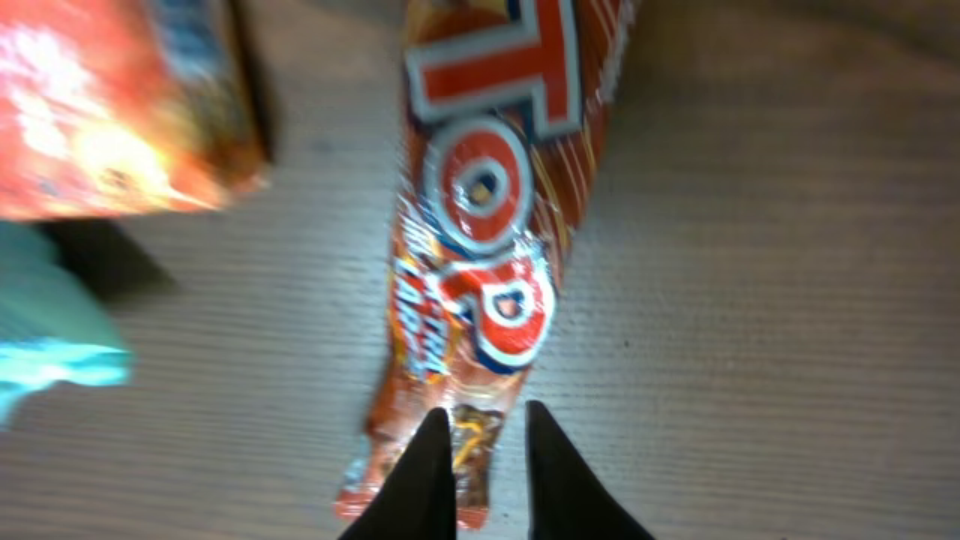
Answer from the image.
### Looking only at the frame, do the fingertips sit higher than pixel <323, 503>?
Yes

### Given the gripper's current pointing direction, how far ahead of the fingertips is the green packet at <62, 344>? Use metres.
0.030 m

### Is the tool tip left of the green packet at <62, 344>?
No

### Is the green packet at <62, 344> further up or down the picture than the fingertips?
Up

